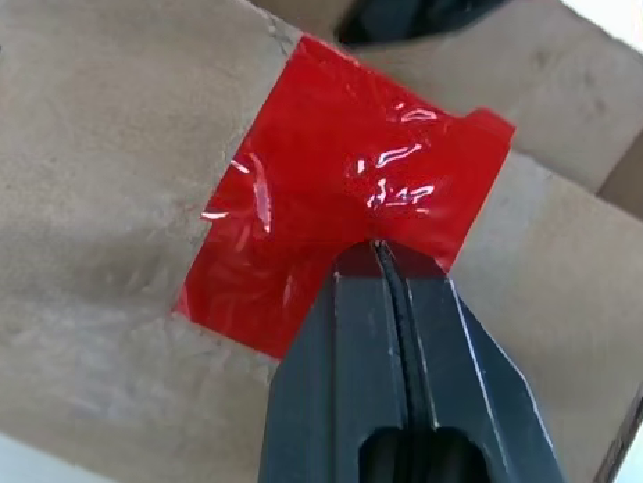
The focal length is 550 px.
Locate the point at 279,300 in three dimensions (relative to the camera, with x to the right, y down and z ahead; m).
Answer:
(-0.008, 0.011, 0.104)

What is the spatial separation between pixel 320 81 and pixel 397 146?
19mm

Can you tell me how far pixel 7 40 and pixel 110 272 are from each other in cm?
4.4

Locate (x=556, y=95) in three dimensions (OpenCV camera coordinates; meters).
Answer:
(0.086, -0.054, 0.196)

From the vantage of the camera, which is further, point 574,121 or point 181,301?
point 574,121

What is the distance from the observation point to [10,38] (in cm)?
9.4

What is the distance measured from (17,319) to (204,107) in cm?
5.0

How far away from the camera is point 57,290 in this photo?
0.099m

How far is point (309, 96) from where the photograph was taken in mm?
102

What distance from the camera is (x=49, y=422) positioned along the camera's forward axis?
3.84 inches

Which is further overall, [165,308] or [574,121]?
[574,121]

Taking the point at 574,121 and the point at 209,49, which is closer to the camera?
the point at 209,49

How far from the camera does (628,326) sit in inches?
4.33

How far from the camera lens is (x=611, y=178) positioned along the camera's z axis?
207mm

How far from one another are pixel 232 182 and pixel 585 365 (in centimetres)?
8.0

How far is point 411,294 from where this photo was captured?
0.251 feet

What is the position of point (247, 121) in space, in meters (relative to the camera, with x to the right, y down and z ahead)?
(-0.013, -0.022, 0.101)

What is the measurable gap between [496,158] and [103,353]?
0.268 ft

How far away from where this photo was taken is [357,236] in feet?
0.342

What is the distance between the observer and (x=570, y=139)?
0.664ft

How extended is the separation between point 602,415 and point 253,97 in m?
0.095
